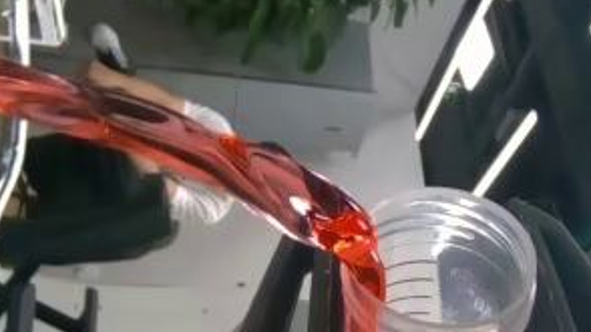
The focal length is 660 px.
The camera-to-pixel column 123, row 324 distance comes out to 6.0 feet.
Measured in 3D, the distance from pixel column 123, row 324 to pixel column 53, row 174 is 3.0 feet.
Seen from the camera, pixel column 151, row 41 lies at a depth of 10.8 feet.
